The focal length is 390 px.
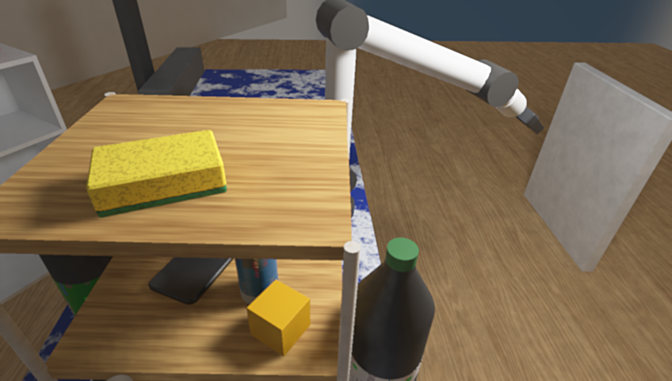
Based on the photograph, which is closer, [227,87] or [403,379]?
[403,379]

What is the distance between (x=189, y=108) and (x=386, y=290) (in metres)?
0.311

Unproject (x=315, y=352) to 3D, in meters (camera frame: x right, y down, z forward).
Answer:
(-0.022, 0.170, 0.412)

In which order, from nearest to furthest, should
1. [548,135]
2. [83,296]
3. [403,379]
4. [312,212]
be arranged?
[312,212]
[403,379]
[83,296]
[548,135]

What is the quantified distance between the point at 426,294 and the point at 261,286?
0.594ft

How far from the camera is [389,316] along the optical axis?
1.255 feet

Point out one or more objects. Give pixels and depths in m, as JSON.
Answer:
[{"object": "cube", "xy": [279, 317], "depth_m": 0.392}, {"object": "sponge", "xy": [154, 172], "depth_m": 0.305}, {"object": "bottle", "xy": [391, 318], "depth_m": 0.382}]

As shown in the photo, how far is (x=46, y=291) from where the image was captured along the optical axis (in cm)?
159.7

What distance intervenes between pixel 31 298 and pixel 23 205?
163.6cm

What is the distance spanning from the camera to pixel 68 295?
538 millimetres

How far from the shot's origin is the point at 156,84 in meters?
1.937

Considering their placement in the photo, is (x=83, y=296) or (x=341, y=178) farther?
(x=83, y=296)

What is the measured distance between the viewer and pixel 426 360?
140.0 centimetres

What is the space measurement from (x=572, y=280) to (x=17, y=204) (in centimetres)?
195.2

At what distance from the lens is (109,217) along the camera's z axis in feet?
1.006

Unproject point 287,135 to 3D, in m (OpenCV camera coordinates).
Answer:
(-0.052, -0.059, 0.422)

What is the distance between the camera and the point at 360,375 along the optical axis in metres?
0.448

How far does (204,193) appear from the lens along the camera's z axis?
327 millimetres
